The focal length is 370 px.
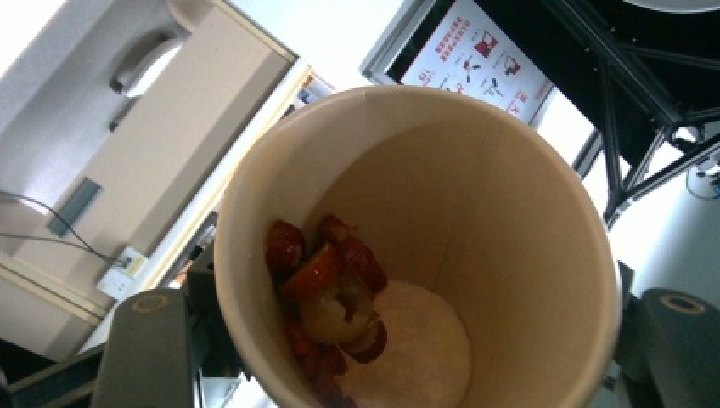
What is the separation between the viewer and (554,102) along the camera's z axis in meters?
1.674

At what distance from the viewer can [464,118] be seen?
0.094 metres

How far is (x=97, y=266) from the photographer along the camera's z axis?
127.9 cm

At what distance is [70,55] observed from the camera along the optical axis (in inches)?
52.29

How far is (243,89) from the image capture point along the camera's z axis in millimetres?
1375

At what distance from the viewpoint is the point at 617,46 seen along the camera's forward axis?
151.4 cm

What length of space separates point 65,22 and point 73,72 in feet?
0.736

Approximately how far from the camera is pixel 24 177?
150.3 cm

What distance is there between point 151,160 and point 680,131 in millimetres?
2202

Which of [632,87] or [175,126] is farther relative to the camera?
[632,87]

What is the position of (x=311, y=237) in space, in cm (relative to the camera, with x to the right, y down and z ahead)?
(-1.4, 1.0, 11.3)

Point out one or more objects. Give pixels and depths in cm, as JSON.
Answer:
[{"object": "cup", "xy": [474, 211], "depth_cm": 11.5}]

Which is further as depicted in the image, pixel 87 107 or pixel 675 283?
pixel 675 283

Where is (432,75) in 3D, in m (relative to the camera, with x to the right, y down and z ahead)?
(0.304, -0.532, 1.532)

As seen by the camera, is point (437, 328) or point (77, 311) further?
point (77, 311)

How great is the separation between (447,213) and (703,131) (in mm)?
2110

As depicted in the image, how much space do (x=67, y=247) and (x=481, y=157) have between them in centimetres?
156.3

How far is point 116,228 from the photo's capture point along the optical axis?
1.289m
